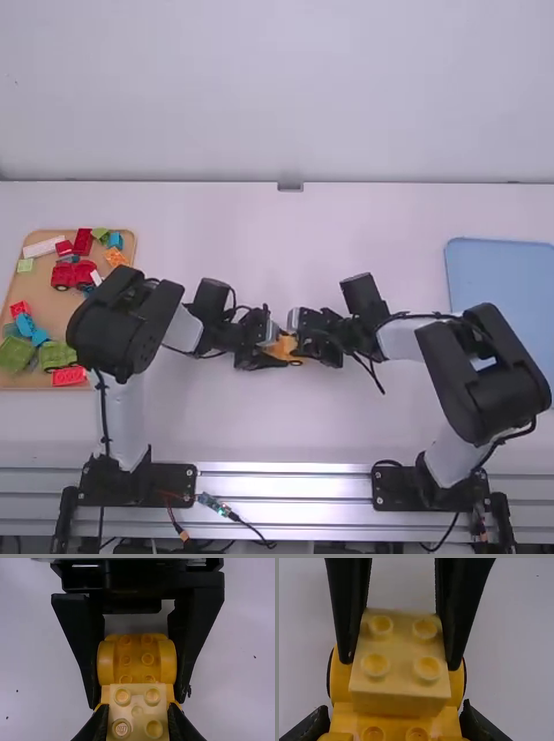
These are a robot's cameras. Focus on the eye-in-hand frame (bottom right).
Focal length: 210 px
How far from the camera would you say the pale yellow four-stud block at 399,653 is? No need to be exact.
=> 8 centimeters
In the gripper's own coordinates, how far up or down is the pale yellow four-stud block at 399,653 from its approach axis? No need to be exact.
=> 4 centimeters up
